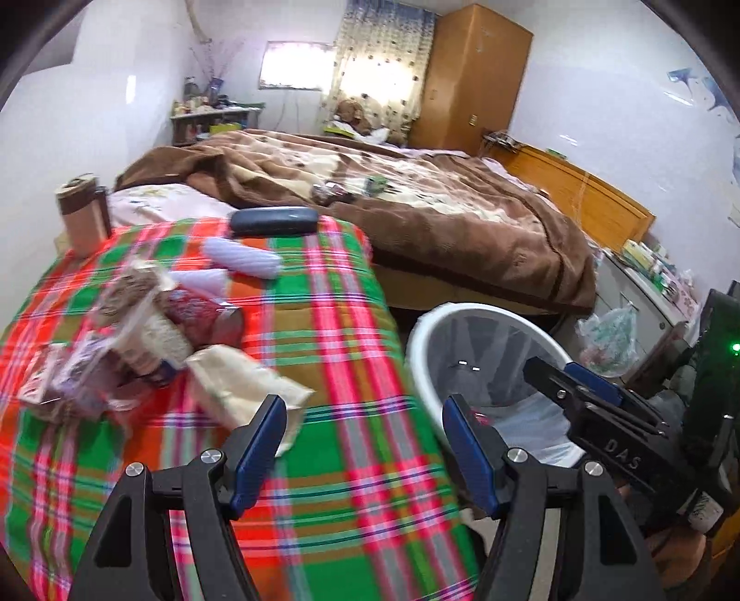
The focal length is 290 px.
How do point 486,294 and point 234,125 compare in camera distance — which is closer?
point 486,294

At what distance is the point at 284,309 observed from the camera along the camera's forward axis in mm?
286

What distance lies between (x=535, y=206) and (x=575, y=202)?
46.2 cm

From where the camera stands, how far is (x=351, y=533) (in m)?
0.148

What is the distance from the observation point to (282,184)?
2.432 ft

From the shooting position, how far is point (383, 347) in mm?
273

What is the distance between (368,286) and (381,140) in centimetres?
229.5

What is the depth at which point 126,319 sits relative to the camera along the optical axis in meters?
0.153

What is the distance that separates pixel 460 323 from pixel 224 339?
11.00 inches

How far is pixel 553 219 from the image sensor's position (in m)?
0.896

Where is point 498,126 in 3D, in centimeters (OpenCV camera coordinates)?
(101.4, -153.0, 162.5)

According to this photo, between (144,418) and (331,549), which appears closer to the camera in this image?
(331,549)

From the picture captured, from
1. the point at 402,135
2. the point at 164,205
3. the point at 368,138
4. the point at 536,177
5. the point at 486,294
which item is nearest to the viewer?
the point at 164,205

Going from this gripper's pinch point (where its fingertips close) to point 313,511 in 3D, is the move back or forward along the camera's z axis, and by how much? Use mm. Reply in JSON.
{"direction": "forward", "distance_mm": 24}

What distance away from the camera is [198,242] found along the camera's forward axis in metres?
0.355

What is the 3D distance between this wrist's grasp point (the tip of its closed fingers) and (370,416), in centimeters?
9.6

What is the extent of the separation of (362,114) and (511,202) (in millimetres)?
1793

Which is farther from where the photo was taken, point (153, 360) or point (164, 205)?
point (164, 205)

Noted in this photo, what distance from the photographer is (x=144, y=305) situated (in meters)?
0.162

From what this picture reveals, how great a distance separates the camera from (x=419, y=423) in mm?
220

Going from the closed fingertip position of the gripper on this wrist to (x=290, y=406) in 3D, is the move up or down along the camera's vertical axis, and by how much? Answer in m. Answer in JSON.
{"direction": "down", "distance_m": 0.024}

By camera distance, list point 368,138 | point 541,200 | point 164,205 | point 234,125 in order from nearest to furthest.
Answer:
point 164,205, point 541,200, point 234,125, point 368,138

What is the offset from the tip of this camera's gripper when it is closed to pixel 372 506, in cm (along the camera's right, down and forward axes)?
(0.4, 8.8, 3.4)

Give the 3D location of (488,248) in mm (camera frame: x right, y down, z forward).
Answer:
(332, -210, 709)

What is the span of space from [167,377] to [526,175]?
2.019m

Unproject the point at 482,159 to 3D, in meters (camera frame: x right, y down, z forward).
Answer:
(0.798, -1.145, 1.611)

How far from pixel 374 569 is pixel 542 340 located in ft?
1.128
